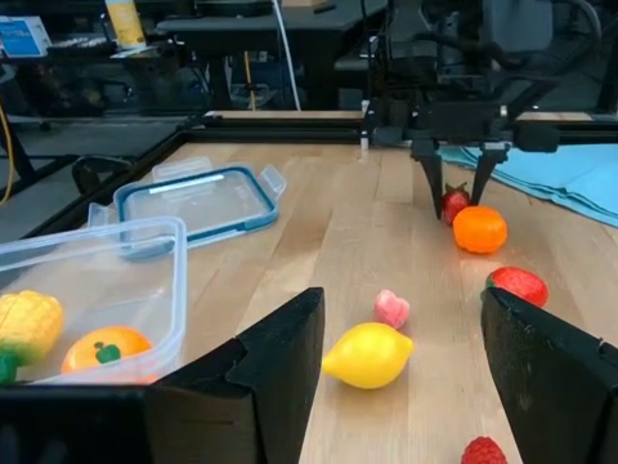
### How far forward must the end effector still travel before its fingertips draw even with the container seen at 113,289? I need it in meters.
0.245m

### Compute the lateral displacement of the container seen at 113,289 from the center of the fingertips. I need it in meters.
0.246m left

